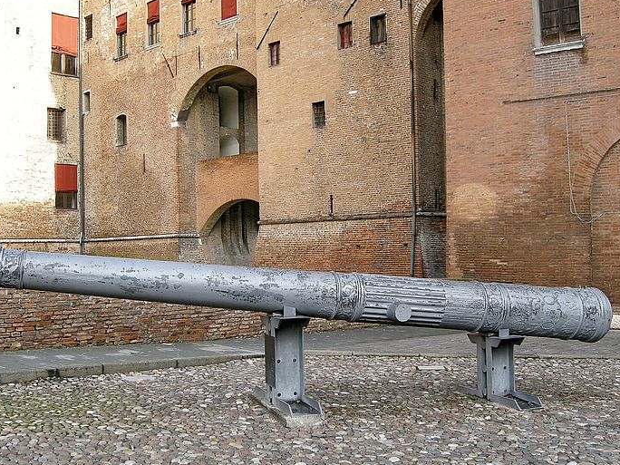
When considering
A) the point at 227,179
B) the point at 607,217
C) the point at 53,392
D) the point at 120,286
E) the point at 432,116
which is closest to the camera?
the point at 120,286

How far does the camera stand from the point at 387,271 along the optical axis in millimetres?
18247

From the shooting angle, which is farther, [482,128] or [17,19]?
[17,19]

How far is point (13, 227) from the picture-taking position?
27.8m

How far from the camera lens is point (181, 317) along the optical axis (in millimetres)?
11159

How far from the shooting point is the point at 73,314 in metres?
10.3

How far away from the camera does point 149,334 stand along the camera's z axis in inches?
426

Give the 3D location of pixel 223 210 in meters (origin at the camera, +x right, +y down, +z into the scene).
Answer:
(-2.58, -0.65, 24.85)

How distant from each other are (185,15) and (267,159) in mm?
6572

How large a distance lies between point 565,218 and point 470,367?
5326 millimetres

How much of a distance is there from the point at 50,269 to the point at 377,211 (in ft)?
42.9

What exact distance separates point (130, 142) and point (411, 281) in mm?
21719

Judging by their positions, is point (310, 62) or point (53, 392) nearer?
point (53, 392)

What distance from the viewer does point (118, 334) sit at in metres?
10.6

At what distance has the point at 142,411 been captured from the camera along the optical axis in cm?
648

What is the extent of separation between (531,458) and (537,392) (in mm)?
2258

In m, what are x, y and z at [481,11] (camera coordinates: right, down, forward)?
(2.98, -3.83, 14.26)

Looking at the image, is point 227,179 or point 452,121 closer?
point 452,121

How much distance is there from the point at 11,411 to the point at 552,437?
404cm

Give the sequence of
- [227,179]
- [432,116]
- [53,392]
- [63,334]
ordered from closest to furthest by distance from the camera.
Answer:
1. [53,392]
2. [63,334]
3. [432,116]
4. [227,179]

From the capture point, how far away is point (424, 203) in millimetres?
18043

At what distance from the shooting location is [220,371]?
344 inches

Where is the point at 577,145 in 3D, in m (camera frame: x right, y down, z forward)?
(4.31, -1.40, 13.19)
